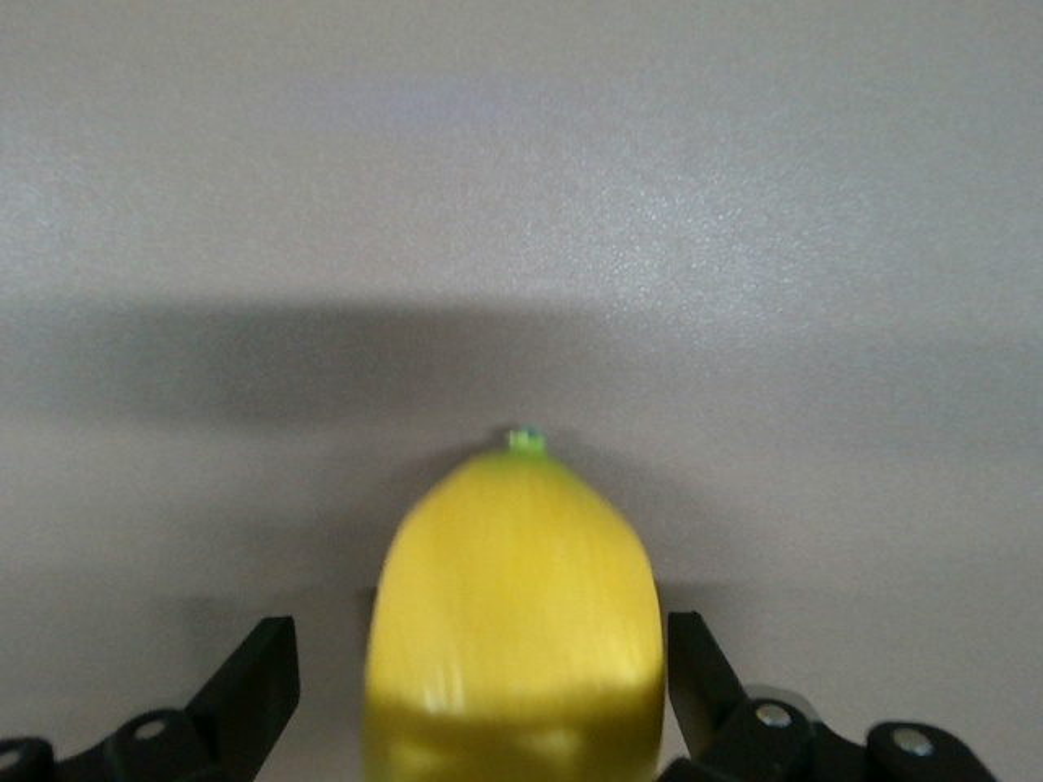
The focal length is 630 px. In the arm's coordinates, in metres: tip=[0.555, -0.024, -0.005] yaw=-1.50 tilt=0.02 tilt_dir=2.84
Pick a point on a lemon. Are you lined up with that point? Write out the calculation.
Lemon: pixel (514, 628)
Going straight down, the gripper lands at: (483, 623)
Error right in the image: about 0.009 m
Error up in the image: about 0.024 m
Image right, in the arm's axes = (cos(yaw), sin(yaw)) = (cos(-1.50), sin(-1.50)) = (0.071, -0.997)
Image up, in the arm's axes = (-sin(yaw), cos(yaw)) = (0.997, 0.071)
Move = error right * image right + error up * image up = 0.009 * (0.071, -0.997) + 0.024 * (0.997, 0.071) = (0.025, -0.007) m
Goal = tip + move = (0.555, -0.024) + (0.025, -0.007) = (0.580, -0.031) m
Distance to move = sqrt(0.025^2 + (-0.007)^2) = 0.026 m
Lined up (within 0.02 m)? 0.026 >= 0.02, so no
